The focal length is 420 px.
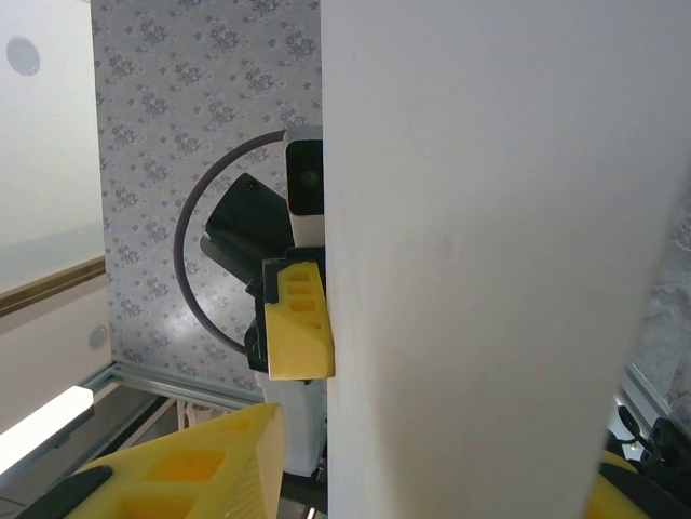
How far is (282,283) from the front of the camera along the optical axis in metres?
0.192

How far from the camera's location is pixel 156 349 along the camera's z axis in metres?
0.901

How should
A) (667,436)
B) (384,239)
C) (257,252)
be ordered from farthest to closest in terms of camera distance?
(667,436)
(257,252)
(384,239)

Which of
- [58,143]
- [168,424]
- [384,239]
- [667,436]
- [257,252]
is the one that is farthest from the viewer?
[168,424]

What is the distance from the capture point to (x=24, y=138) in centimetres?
175.0

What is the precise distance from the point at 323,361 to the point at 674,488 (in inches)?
18.28

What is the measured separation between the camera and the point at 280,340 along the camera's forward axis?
0.172 meters

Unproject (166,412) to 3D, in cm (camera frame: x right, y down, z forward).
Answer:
(-157.8, 133.4, 366.8)

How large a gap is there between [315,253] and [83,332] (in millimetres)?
2483

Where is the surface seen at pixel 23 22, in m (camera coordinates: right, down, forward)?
(-1.294, -0.950, 1.674)

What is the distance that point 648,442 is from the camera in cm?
48.9

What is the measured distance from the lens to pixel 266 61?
0.679m

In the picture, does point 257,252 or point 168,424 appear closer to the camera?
point 257,252

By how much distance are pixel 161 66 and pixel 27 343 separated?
1.796 m

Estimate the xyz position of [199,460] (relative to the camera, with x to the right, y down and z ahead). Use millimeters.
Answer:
(-25, 34, 71)

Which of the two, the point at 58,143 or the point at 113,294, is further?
the point at 58,143

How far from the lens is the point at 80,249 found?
7.095 ft

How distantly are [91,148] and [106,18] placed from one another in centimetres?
162.3

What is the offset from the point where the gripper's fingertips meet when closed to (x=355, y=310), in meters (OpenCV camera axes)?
(0.001, -0.021, 0.023)

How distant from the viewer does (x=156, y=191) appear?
0.792m

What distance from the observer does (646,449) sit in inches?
19.17

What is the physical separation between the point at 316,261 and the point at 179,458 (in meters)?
0.155

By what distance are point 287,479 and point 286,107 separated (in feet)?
1.790

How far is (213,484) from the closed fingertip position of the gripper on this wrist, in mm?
40

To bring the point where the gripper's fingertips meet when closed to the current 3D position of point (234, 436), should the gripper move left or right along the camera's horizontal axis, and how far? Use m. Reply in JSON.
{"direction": "left", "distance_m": 0.021}

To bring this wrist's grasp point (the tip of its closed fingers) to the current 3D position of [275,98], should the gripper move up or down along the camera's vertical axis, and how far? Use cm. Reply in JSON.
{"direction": "up", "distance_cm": 30.1}
